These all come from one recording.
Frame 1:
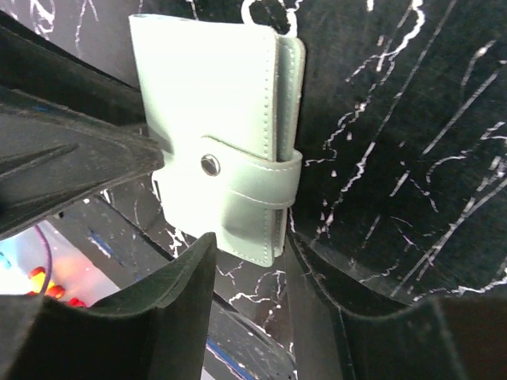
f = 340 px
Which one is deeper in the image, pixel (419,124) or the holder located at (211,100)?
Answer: The holder located at (211,100) is deeper.
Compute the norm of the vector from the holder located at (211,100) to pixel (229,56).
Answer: 0.8 inches
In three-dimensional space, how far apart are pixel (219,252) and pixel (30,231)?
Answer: Looks like 16.9 inches.
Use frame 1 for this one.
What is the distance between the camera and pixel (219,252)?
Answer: About 8.2 inches.
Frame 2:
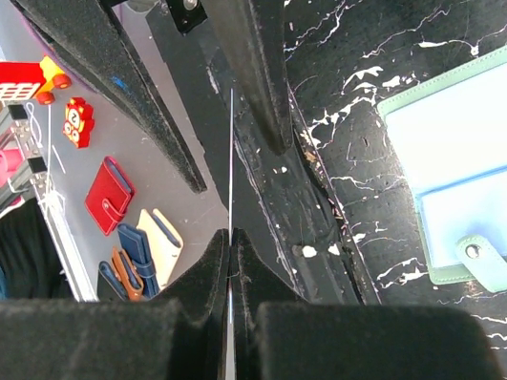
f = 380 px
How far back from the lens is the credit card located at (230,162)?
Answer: I'd estimate 16.5 inches.
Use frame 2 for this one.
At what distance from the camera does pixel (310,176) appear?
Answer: It's roughly 15.0 inches from the lens.
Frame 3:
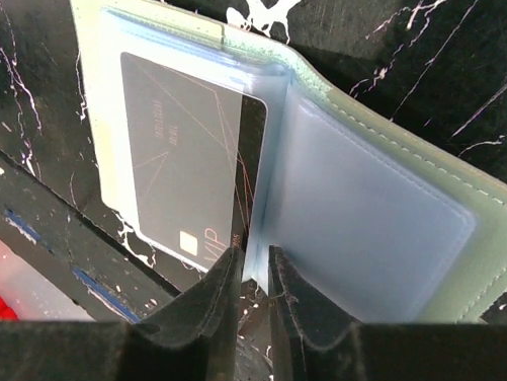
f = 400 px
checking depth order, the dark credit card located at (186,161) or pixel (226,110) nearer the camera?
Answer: Closer: pixel (226,110)
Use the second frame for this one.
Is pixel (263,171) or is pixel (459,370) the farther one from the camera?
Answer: That's pixel (263,171).
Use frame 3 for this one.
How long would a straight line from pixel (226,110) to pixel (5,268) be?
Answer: approx 15.4 inches
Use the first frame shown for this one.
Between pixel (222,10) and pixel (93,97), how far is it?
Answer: My estimate is 2.9 inches.
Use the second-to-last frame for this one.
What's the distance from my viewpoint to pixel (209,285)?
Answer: Roughly 3.5 inches.
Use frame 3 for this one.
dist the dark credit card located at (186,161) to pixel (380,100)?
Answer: Around 2.7 inches, point to point.
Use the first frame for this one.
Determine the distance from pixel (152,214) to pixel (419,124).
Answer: Somewhere around 7.2 inches.
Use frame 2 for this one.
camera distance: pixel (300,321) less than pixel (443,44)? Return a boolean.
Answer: true
